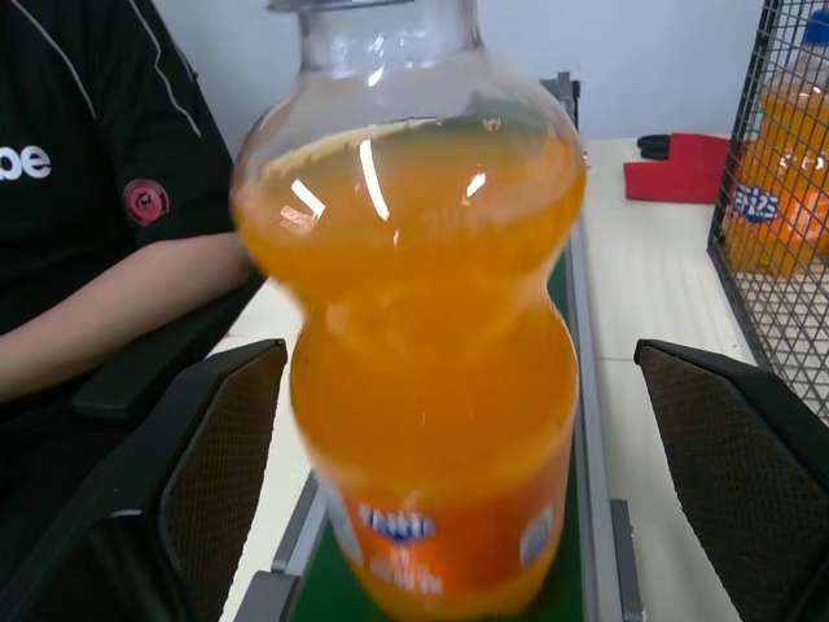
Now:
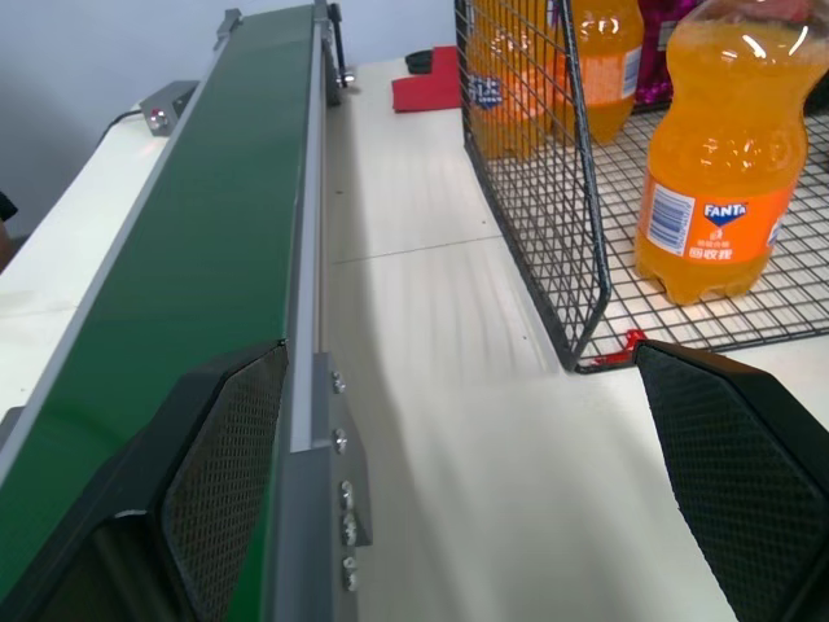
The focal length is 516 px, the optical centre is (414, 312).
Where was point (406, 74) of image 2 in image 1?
[638, 158]
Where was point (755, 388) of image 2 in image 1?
on the gripper
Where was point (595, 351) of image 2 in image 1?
out of view
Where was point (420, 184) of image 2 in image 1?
[656, 284]
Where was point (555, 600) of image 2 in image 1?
out of view
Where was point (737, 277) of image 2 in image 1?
out of view
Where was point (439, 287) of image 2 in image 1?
hidden
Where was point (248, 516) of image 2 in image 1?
on the gripper
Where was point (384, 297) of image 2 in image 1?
[618, 407]
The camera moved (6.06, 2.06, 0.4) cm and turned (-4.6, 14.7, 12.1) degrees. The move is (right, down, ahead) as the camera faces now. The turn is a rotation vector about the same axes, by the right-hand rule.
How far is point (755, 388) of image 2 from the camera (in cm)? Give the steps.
Match in image 1: it moves with the camera, so can't triangulate
Depth ≈ 7.2 cm
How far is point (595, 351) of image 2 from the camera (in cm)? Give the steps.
Match in image 1: out of view, so can't triangulate
Depth ≈ 25.0 cm
